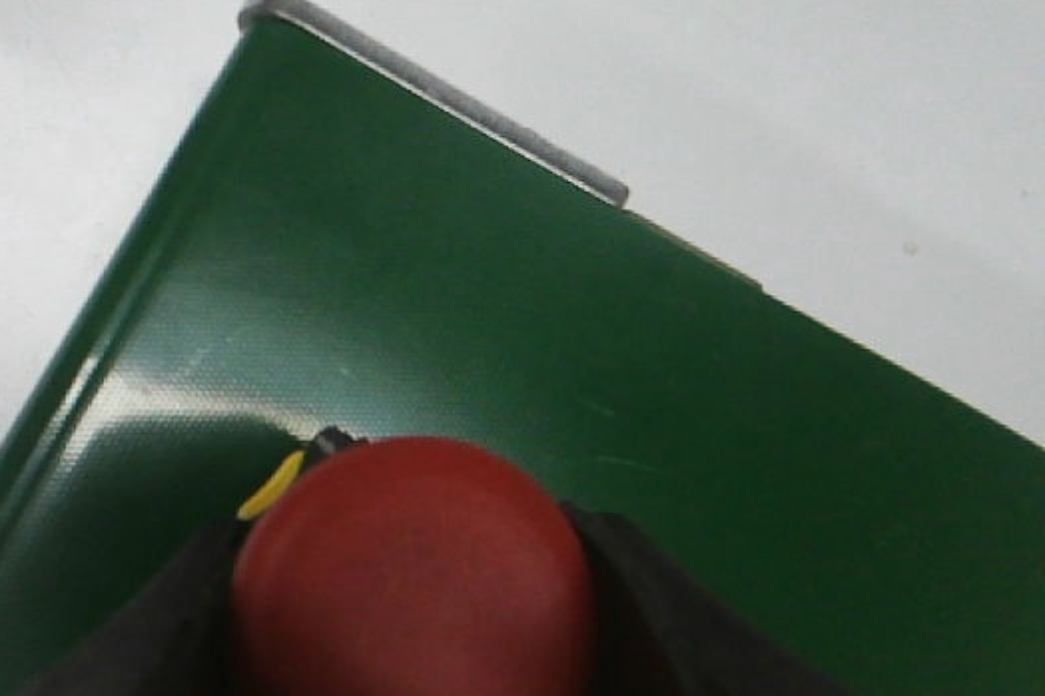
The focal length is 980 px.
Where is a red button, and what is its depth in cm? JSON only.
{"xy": [413, 591], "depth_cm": 10.1}
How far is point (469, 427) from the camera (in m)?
0.179
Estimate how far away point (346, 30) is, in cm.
18.2
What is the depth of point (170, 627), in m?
0.091
